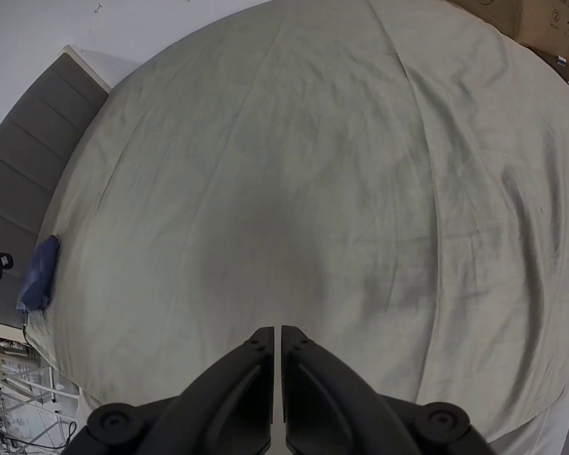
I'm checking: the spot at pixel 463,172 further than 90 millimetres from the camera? yes
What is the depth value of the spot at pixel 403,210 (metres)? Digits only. 0.169
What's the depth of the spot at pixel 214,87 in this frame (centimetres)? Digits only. 34.0
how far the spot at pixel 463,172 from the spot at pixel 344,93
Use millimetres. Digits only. 162
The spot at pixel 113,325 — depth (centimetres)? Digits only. 21.0
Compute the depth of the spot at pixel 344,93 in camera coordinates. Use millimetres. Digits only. 240
